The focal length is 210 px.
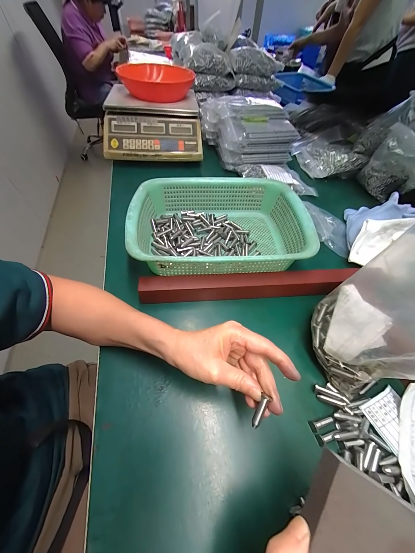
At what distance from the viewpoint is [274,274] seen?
0.33 metres

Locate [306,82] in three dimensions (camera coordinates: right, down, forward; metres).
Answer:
(0.494, -0.964, 1.039)

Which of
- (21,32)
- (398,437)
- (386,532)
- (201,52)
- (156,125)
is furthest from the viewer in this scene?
(21,32)

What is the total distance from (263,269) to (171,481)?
281 millimetres

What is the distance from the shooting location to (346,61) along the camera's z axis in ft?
3.40

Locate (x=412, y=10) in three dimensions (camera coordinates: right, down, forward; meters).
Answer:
(1.085, -1.409, 1.104)

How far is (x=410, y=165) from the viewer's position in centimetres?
50.1

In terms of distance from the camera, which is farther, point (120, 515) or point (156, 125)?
point (156, 125)

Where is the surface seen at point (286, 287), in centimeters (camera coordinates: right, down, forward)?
(12.6, 1.8, 33.3)

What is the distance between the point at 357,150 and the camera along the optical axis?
57.8 cm

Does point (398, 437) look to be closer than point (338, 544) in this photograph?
No

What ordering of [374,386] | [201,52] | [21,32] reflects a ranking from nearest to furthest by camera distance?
[374,386], [201,52], [21,32]

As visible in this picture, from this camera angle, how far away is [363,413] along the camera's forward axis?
9.91 inches

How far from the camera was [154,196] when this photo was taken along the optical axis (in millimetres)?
413

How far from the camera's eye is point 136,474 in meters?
0.21

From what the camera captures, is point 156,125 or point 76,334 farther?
point 156,125

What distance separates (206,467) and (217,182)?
1.416ft

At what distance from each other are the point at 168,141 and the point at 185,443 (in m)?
0.63

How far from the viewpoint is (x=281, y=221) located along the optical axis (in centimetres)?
42.0

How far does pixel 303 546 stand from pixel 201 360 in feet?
0.42

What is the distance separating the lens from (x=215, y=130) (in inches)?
23.86

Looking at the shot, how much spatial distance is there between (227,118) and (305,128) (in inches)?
14.34

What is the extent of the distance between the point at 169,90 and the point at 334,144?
0.49m
